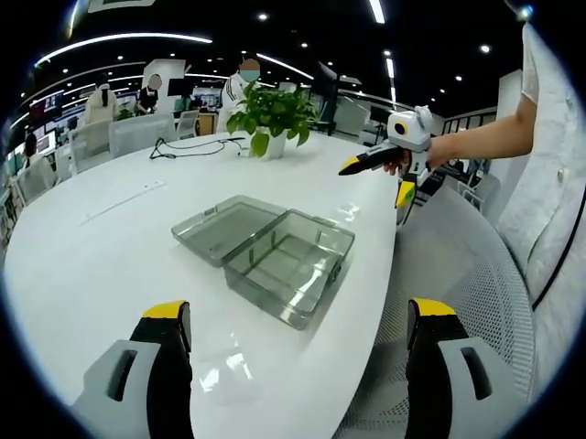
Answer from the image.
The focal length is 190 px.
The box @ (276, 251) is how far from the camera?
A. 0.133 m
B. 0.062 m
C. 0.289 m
C
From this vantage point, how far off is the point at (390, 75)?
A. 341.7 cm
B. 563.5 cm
A
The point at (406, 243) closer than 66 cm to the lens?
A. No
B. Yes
B
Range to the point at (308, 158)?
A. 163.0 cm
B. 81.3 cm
B
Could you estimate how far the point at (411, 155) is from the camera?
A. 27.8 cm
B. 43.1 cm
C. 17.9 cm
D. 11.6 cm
A
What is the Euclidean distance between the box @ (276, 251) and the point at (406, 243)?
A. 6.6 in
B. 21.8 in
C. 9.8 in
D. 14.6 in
C
